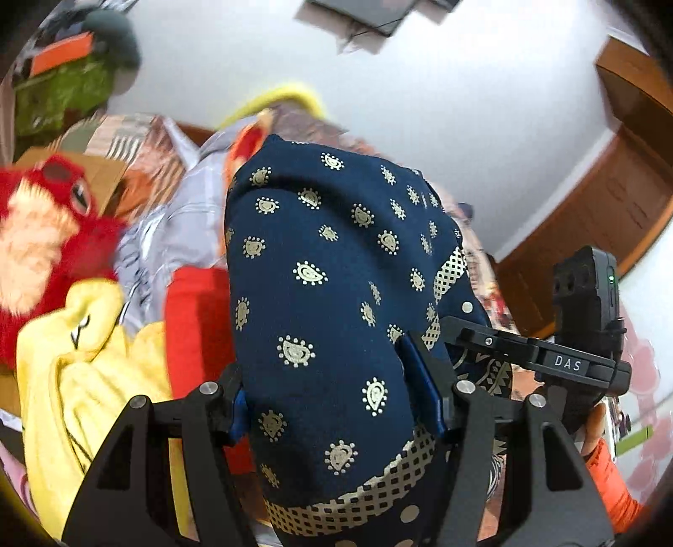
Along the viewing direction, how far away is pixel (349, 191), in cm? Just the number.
11.4
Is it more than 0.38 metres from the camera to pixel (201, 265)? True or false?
false
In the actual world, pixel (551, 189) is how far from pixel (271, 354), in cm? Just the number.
239.2
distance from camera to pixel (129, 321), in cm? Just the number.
21.5
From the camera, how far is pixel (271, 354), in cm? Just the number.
7.7
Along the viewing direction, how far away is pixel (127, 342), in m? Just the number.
0.193
